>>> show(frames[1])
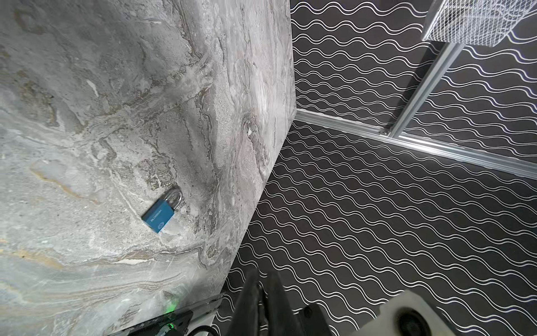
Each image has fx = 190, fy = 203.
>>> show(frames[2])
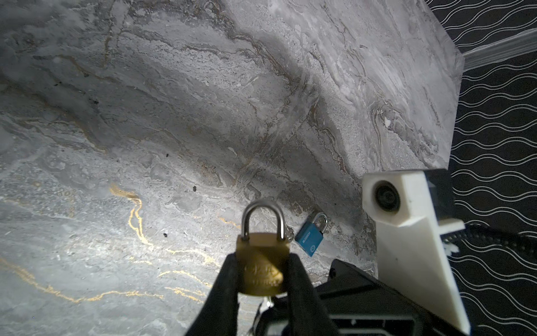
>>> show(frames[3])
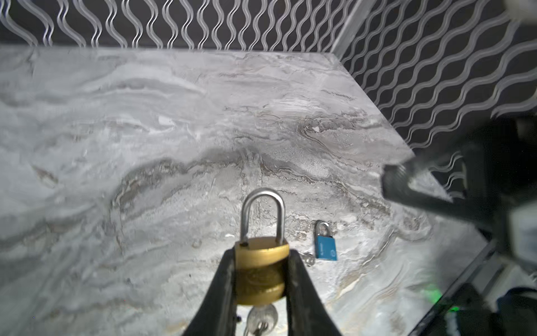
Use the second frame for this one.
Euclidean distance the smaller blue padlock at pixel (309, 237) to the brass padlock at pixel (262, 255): 218 millimeters
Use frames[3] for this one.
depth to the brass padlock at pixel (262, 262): 80 millimeters
